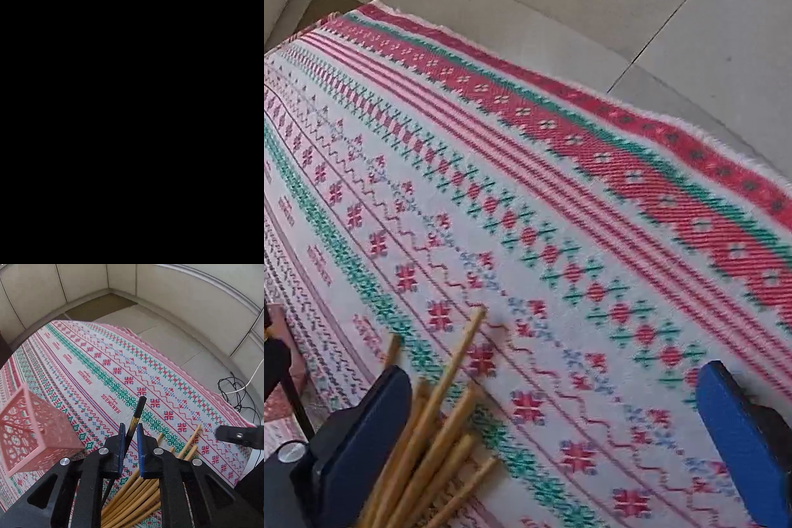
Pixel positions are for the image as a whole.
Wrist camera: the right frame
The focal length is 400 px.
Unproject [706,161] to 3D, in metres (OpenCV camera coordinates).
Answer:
(0.067, -0.039, 0.135)

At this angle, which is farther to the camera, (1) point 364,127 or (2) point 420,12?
(2) point 420,12

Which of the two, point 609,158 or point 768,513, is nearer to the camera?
point 768,513

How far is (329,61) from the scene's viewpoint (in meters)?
0.241

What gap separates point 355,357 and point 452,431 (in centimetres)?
8.2

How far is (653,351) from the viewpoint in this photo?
4.92 inches

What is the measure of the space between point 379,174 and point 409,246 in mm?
47

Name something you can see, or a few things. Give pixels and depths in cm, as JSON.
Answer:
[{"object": "wooden chopsticks", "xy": [427, 457], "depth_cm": 17.9}]

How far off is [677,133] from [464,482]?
187 millimetres

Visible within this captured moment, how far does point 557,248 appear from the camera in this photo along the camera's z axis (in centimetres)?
14.4

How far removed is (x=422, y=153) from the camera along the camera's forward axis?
0.180 meters

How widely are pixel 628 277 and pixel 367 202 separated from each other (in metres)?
0.150

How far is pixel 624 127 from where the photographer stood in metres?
0.151

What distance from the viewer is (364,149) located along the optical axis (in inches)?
8.20

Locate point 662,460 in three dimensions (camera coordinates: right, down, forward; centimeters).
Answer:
(4.7, 7.1, 12.3)

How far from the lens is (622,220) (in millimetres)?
131

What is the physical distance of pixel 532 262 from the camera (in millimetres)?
150

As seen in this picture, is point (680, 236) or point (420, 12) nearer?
point (680, 236)
